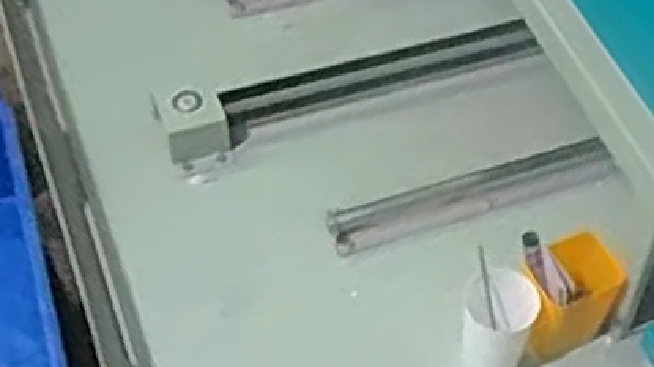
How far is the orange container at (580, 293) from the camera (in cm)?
98.1
